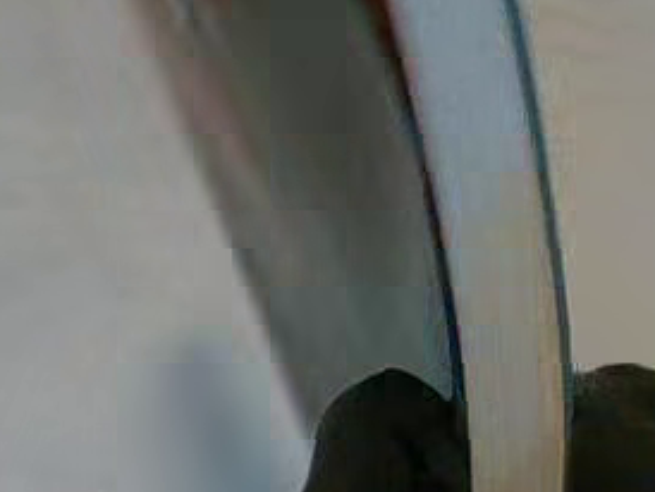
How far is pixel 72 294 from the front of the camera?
15.91 inches

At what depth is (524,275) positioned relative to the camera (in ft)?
0.217

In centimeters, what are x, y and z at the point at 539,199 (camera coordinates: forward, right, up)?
(6.5, 1.4, 0.3)

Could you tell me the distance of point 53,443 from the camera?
0.341 meters

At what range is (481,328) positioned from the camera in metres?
0.067

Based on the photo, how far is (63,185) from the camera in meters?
0.471

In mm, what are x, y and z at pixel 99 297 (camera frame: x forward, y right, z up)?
(402, -91, -22)

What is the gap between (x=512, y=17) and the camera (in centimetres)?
6.4

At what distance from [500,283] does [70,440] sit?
300 millimetres

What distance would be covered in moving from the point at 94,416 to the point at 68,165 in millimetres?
172

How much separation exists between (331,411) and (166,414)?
0.917 ft

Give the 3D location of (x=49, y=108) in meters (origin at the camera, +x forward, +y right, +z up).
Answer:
(0.532, -0.145, 0.071)

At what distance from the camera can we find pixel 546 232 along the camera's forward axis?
6.6cm

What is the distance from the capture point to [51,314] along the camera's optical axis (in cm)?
39.5

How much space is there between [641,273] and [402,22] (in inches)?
14.37

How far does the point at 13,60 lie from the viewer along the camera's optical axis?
22.82 inches
